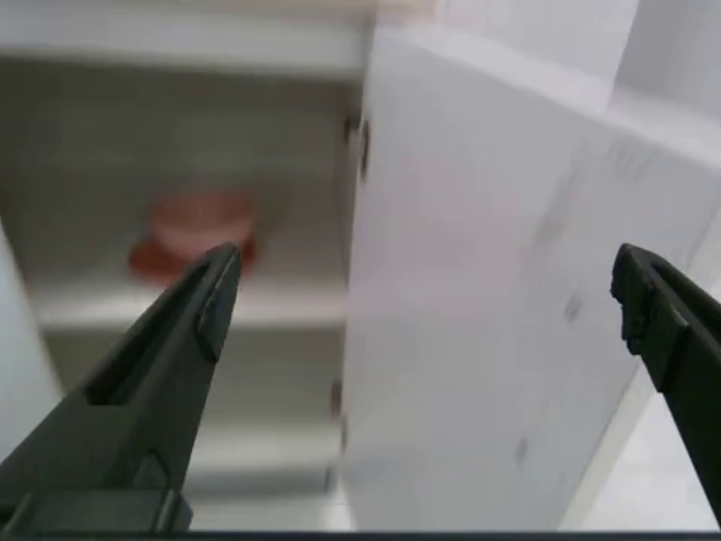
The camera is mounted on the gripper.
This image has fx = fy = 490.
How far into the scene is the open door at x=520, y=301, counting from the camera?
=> Maybe 243 mm.
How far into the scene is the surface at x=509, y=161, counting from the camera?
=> Maybe 238 mm.
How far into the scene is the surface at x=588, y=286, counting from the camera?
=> Maybe 194 mm.
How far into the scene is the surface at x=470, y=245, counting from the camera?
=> Maybe 287 mm.
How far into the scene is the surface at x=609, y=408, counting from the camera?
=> Maybe 189 mm.
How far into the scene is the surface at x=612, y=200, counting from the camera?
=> Maybe 177 mm.
